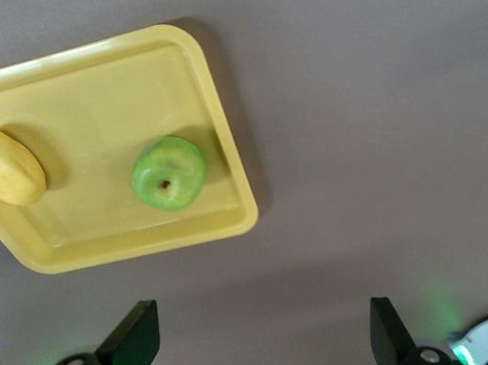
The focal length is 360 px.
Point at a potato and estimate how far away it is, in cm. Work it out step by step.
Location: (12, 168)
Opposite edges: (17, 141), (17, 205)
Apparent size = 205 − 141 = 64 px
Real size ≈ 7.3 cm
Distance from the camera = focal length × real size ÷ apparent size = 360 × 7.3 ÷ 64 = 41.1 cm
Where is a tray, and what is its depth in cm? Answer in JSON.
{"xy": [90, 89], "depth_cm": 38.9}
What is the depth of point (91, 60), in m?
0.359
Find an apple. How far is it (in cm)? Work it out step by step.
Location: (169, 174)
Opposite edges: (153, 206), (186, 141)
Apparent size = √((186 − 153)² + (206 − 141)²) = 73 px
Real size ≈ 7.9 cm
Distance from the camera = focal length × real size ÷ apparent size = 360 × 7.9 ÷ 73 = 39.0 cm
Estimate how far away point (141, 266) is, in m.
0.531
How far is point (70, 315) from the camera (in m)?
0.580
